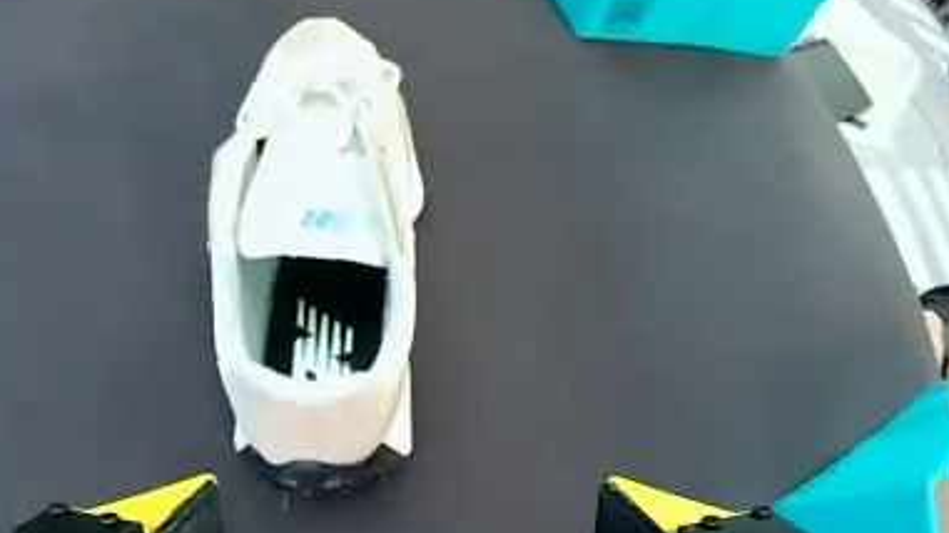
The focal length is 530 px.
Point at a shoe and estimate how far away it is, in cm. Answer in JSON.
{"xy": [317, 193], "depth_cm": 22.3}
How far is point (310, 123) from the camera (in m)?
0.238
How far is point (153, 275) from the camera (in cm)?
29.9
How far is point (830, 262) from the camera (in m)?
0.361
